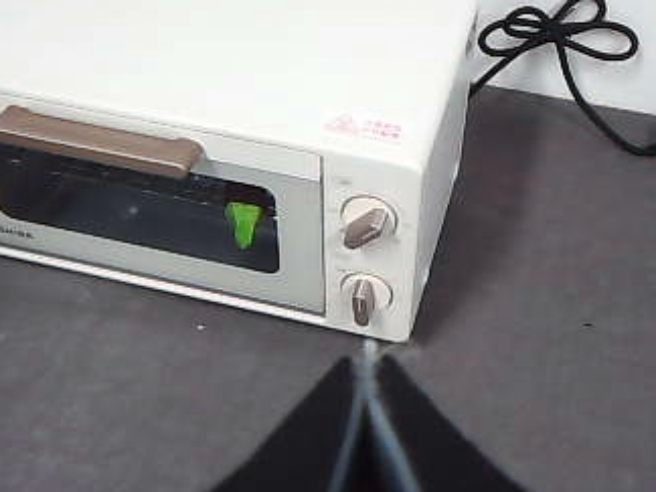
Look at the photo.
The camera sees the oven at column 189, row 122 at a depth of 57.5 centimetres.
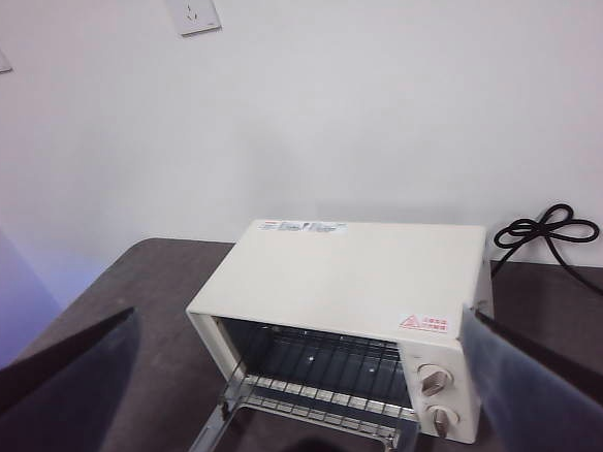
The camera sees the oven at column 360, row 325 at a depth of 51.9 centimetres.
